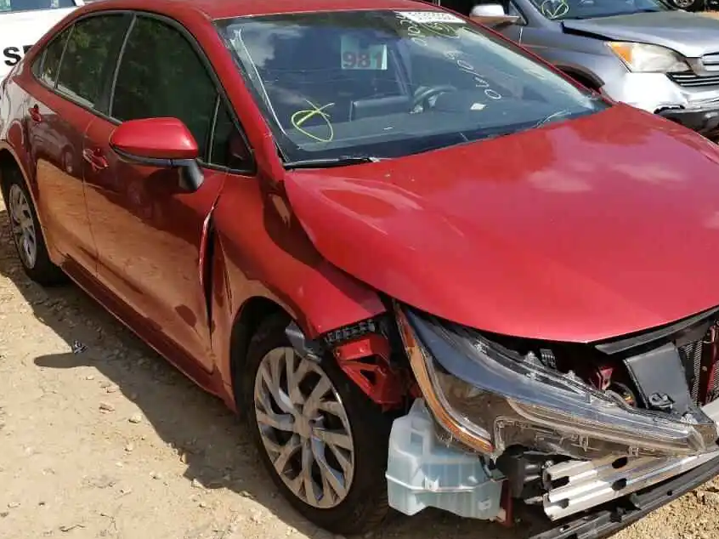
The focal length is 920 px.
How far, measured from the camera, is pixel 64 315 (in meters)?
5.06

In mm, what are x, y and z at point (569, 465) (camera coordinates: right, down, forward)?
(558, 519, 2425)

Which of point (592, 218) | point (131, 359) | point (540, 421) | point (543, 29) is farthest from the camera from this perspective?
point (543, 29)

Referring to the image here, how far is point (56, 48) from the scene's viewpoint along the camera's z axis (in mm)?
4873

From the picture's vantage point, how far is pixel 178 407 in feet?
13.1

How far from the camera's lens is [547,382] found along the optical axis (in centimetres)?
241

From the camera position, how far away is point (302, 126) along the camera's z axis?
10.8ft

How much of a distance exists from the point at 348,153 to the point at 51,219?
87.3 inches

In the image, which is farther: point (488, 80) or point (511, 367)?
point (488, 80)

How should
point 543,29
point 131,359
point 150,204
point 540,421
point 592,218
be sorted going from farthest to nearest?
point 543,29 > point 131,359 > point 150,204 > point 592,218 > point 540,421

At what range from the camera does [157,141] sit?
10.6 ft

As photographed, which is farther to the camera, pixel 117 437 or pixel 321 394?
pixel 117 437

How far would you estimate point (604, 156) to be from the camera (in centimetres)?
326

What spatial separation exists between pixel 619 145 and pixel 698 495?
1.28m

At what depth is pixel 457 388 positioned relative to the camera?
2430mm

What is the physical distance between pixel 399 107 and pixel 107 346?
2.02 metres

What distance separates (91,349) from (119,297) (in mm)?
575

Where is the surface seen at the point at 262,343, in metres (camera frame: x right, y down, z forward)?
(-0.32, 0.24, 3.03)

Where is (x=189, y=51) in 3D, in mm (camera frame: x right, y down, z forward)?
(-663, -855, 3608)

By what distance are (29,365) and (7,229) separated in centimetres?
241

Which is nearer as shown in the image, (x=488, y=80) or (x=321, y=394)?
(x=321, y=394)

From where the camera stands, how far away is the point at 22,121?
4.96 metres

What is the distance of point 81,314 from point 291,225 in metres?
2.51
